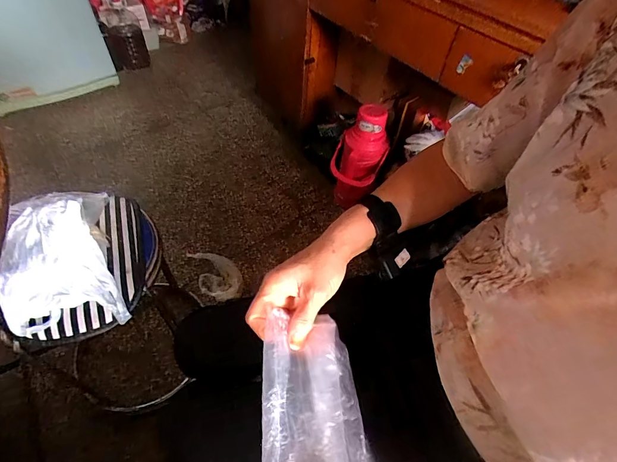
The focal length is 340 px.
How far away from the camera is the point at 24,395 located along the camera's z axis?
2.583 feet

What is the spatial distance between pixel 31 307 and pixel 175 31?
2.212 meters

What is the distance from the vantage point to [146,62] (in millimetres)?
1997

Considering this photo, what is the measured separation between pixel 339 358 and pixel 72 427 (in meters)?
0.794

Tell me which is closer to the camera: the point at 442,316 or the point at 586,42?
the point at 586,42

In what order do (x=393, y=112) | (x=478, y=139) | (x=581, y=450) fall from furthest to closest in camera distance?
(x=393, y=112) > (x=478, y=139) > (x=581, y=450)

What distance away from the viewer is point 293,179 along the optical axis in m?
1.419

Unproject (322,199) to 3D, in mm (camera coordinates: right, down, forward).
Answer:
(56, -128, 1356)

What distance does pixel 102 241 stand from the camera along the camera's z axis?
61.5 centimetres

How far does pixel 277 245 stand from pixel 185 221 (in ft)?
1.173

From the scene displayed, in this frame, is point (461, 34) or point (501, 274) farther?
point (461, 34)

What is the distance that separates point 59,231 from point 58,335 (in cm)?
16.5

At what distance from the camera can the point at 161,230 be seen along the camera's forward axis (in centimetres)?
119.9

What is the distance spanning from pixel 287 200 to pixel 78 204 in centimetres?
87.3

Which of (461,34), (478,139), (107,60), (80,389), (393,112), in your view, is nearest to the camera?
(478,139)

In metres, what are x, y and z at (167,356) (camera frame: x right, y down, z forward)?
(-0.409, 0.366, 0.979)

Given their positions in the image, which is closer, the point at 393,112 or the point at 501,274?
the point at 501,274

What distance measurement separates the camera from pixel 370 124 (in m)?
1.080

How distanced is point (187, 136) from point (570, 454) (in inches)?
65.14

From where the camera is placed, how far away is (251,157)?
1474mm

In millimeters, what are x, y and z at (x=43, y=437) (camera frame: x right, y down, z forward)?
(-587, 458, 745)

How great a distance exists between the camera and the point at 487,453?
0.344 meters

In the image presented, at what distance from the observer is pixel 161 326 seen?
1.013 meters
